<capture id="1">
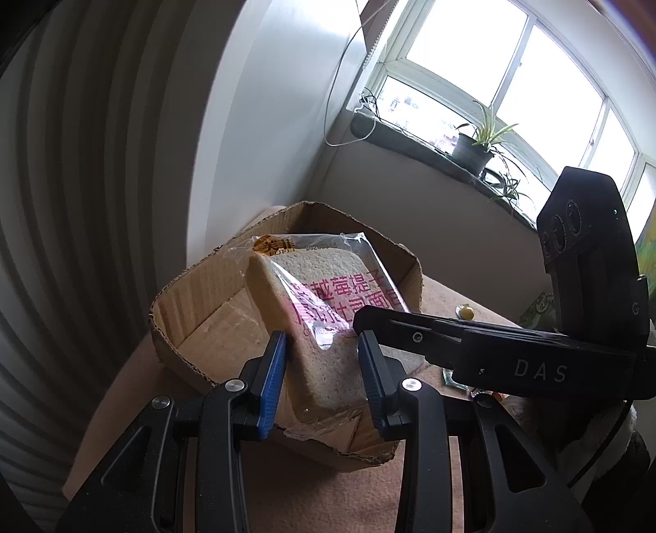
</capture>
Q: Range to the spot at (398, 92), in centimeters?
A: 116.1cm
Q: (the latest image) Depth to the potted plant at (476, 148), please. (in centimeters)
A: 65.8cm
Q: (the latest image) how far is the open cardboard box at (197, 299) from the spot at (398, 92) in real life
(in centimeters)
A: 155.8cm
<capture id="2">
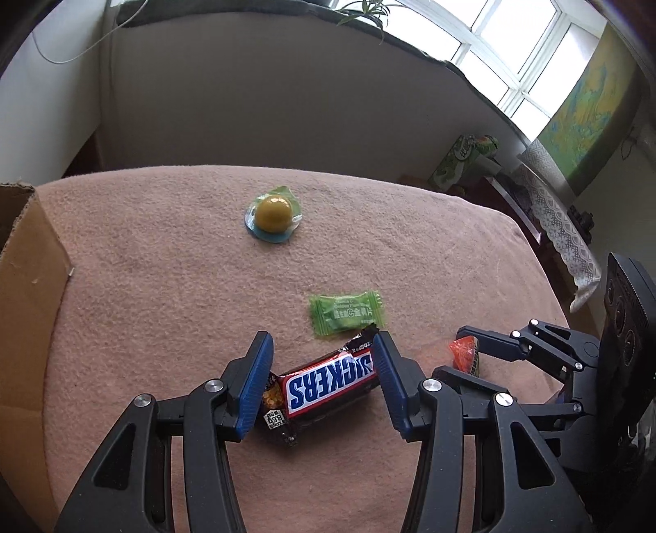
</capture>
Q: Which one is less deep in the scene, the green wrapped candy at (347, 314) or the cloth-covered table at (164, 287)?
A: the cloth-covered table
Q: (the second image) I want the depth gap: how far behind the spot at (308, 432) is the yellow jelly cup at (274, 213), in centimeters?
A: 5.1cm
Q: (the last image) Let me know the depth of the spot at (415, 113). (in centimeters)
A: 61.5cm
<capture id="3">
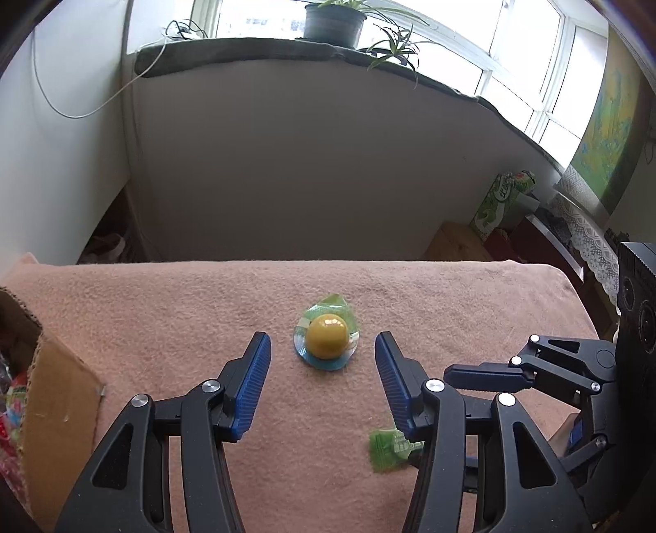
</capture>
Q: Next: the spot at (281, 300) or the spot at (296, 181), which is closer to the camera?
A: the spot at (281, 300)
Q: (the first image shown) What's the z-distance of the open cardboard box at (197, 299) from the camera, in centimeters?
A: 17.8cm
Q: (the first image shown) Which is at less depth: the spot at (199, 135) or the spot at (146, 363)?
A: the spot at (199, 135)
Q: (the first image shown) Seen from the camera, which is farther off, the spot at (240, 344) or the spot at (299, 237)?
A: the spot at (240, 344)
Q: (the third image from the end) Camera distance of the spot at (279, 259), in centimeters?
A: 14.4cm
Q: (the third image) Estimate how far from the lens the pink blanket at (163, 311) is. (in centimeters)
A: 14.2cm
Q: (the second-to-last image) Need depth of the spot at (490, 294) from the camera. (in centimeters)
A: 22.7cm
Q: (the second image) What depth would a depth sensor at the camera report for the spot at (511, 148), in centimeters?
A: 79.9cm
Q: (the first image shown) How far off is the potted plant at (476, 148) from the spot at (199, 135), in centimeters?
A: 85.7cm
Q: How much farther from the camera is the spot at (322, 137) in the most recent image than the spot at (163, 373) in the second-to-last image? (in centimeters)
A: 41.5cm
